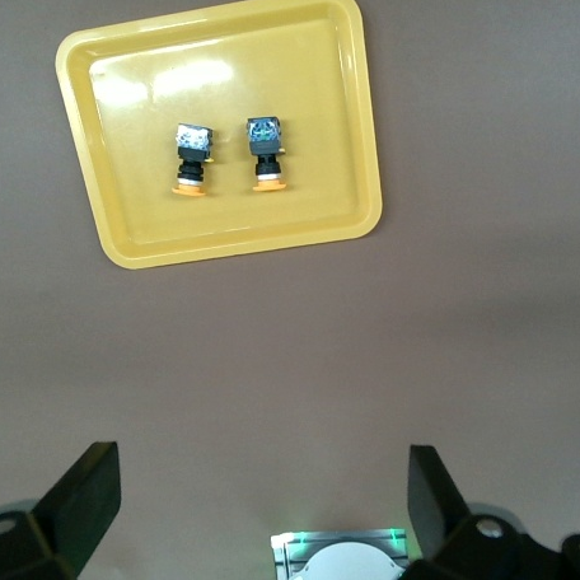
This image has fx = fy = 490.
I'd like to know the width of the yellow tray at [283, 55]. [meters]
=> About 0.332 meters across.
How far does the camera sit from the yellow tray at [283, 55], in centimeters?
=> Close to 54.5 centimeters.
